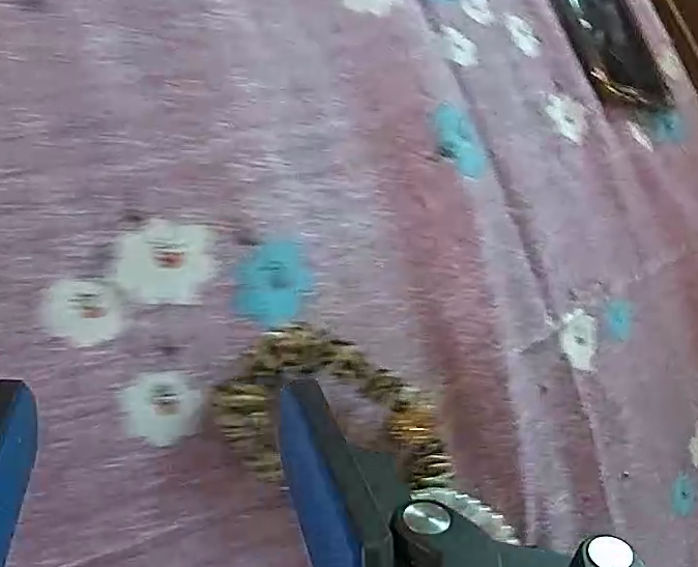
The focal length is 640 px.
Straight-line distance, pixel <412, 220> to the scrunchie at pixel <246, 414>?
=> about 79 mm
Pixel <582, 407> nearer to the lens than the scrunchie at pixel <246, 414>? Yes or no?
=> no
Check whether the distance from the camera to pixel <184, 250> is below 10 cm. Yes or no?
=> no
